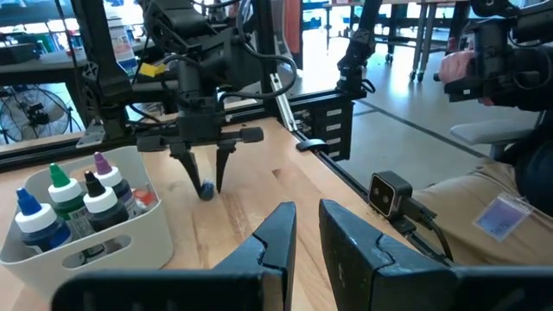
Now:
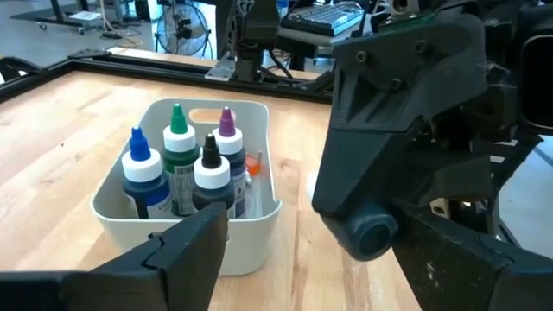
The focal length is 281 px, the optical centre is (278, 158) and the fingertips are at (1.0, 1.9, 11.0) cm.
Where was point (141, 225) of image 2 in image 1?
[52, 255]
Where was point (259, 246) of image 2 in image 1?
[163, 242]
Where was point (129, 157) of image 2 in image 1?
[21, 215]
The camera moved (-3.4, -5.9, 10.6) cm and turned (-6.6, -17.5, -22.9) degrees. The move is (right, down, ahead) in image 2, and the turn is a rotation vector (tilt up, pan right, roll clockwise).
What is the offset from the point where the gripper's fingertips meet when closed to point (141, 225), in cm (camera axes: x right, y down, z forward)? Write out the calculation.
Same point in image 1: (52, 255)
Lens distortion: small
With the camera's turn undone = (52, 255) rotated by (6.6, 17.5, 22.9) degrees = (159, 145)
Parallax in y = 145 - 225 = -80 px
Pixels from centre = 145 - 158 = -13 px
Depth = (focal length × move down - pixels from centre × move ahead) / parallax = (281 × (-5.9) - (-13) × 10.6) / (-80) = (-1657.9 - (-137.8)) / (-80) = -1520.1 / (-80) = 19.0 cm
Right of the camera ≈ -9.4 cm
Down from the camera ≈ 4.6 cm
From the fingertips = (right, down, depth) - fingertips = (-9.4, 4.6, 19.0) - (1.0, 1.9, 11.0) = (-10.4, 2.7, 8.0) cm
Between the fingers? no
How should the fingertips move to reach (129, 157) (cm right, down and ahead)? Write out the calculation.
Same point in image 1: (21, 215)
Lens distortion: small
With the camera's turn undone = (21, 215) rotated by (6.6, 17.5, 22.9) degrees = (150, 105)
Parallax in y = 105 - 157 = -52 px
Pixels from centre = 105 - 158 = -53 px
Depth = (focal length × move down - pixels from centre × move ahead) / parallax = (281 × (-5.9) - (-53) × 10.6) / (-52) = (-1657.9 - (-561.8)) / (-52) = -1096.1 / (-52) = 21.1 cm
Right of the camera ≈ -11.3 cm
Down from the camera ≈ -0.1 cm
From the fingertips = (right, down, depth) - fingertips = (-11.3, -0.1, 21.1) - (1.0, 1.9, 11.0) = (-12.3, -2.0, 10.1) cm
Between the fingers? no
